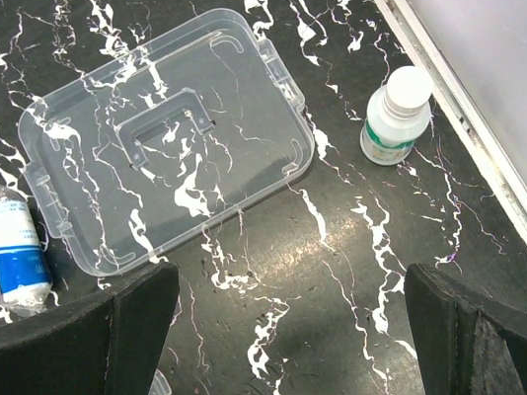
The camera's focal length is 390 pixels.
Q1. Which direction and how far sideways to align the fingertips with the green label at [373, 135], in inches?
A1. 2.3 to the right

Q2. If the gripper were to line up with the white bottle at [400, 113], would it shift left or right?
A2. right

Q3. Moving forward 14 inches along where it's aimed, does the hand stay short of the green label at [373, 135]?
A3. No.

Q4. Would a 3.4 inches advance of the TCP along its approach vector fall short of the white bottle at [400, 113]?
A4. Yes.

